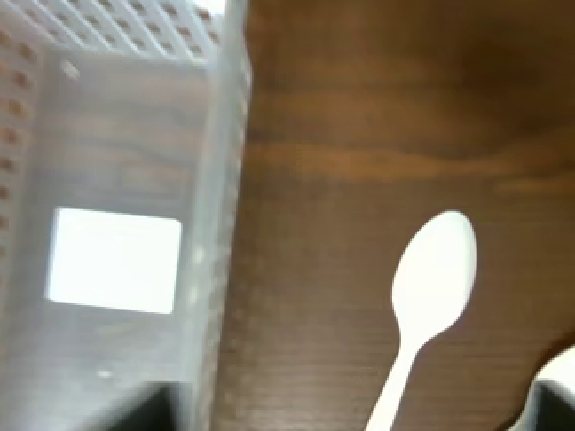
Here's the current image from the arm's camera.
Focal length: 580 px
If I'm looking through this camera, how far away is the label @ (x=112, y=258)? It's 279 mm away.
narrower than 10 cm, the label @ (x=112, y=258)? yes
